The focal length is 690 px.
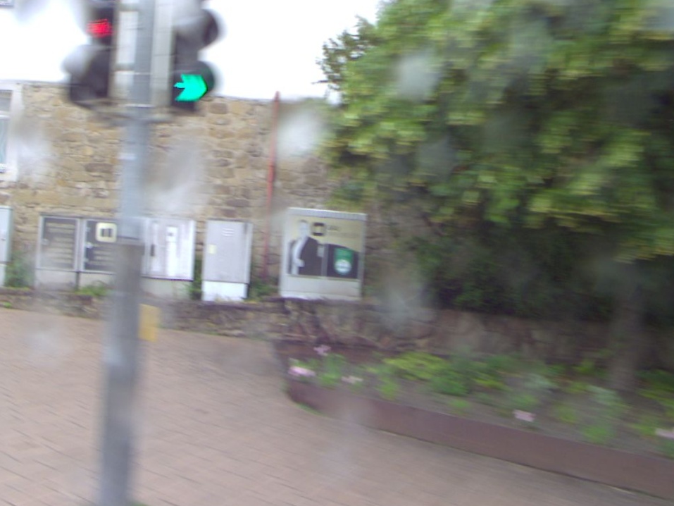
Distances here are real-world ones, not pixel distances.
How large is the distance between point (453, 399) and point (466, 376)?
48 centimetres

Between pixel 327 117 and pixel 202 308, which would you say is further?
pixel 202 308

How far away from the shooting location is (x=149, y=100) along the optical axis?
380 centimetres

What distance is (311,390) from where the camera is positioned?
6.63 meters

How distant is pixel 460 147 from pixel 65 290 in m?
8.08

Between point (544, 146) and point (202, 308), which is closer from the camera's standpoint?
point (544, 146)

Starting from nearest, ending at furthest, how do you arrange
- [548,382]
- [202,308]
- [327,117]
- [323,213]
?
[327,117] < [548,382] < [202,308] < [323,213]

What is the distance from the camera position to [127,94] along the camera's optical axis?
12.3 feet

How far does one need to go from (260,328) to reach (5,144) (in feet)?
20.4

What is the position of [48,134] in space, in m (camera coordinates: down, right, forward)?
(-2.19, -5.49, 12.63)

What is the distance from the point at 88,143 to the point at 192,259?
306cm

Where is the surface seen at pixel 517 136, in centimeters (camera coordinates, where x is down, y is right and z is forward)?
(-110, 173, 727)

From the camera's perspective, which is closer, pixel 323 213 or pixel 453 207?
pixel 453 207

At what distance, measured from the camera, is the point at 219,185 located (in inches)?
523

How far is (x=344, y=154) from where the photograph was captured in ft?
21.7

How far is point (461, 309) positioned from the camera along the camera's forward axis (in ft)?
38.6

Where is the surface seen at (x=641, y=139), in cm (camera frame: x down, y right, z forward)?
(-82, 226, 573)

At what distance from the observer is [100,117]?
385cm

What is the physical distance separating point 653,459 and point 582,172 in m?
2.21

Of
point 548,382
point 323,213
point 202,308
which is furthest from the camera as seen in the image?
point 323,213

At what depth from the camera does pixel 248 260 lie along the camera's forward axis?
12.5m

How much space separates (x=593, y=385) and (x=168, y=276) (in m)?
7.24

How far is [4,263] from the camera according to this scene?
1180 centimetres
